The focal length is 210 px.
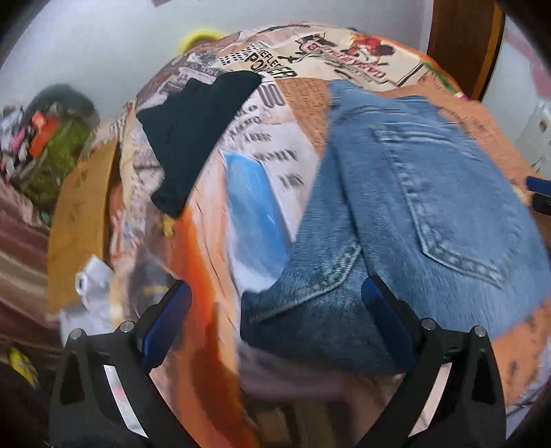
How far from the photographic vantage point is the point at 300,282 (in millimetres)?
120

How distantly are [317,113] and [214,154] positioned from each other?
0.150 metres

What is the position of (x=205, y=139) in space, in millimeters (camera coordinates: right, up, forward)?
(-102, 120, 278)

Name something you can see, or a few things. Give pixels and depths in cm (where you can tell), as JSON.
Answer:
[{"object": "dark folded garment", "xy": [196, 131], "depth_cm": 31.0}, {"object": "wooden bed board", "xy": [79, 221]}, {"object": "jeans", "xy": [413, 207]}]

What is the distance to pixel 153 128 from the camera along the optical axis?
1.220 feet

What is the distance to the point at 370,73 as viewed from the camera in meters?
0.364

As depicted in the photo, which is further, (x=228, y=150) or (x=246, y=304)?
(x=228, y=150)

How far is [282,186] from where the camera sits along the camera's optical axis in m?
0.188

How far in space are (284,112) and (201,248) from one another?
0.199m

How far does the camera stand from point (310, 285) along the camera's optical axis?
117 mm

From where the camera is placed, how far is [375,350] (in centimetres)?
8.6

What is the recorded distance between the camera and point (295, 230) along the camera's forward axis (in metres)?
0.156

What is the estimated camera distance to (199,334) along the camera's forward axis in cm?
14.7

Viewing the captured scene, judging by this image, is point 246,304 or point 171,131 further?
point 171,131

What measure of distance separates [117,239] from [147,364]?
17.74 inches

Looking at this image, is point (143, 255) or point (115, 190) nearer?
point (143, 255)

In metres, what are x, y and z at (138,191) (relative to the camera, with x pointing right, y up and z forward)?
(-0.261, 0.058, 0.340)

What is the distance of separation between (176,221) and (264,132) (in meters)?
0.185
